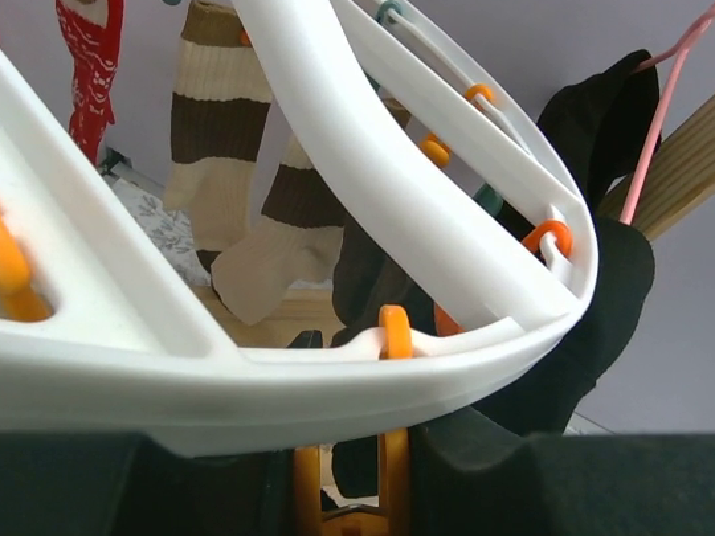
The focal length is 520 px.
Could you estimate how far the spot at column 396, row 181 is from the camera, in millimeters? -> about 117mm
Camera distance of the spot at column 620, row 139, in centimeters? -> about 30.7cm
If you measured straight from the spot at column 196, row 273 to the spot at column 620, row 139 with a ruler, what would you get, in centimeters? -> about 48.0cm
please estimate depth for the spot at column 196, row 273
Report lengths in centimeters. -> about 62.6cm
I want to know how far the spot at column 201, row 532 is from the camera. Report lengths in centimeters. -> about 4.9cm
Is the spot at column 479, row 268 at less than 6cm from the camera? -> no
